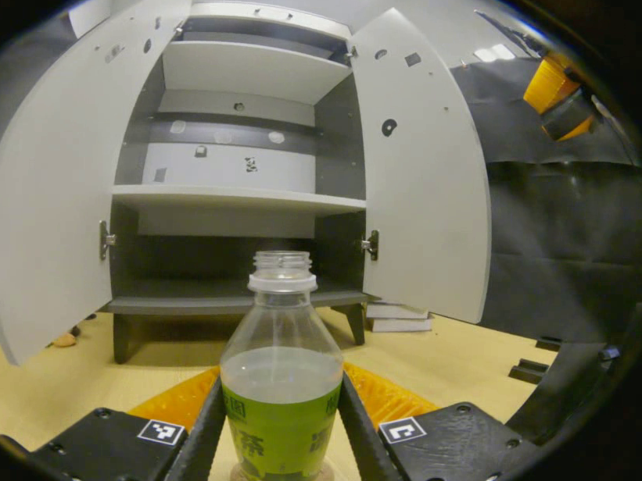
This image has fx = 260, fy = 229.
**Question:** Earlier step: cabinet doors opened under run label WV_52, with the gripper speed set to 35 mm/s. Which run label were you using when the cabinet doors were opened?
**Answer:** The run label was WV_52.

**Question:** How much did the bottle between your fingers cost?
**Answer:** I can't tell what the bottle cost from this photo.

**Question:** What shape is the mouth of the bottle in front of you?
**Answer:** The bottle's mouth is round.

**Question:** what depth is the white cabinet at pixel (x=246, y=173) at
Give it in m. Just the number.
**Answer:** 0.637

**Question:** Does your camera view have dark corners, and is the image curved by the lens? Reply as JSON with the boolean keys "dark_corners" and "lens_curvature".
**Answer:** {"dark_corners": true, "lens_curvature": true}

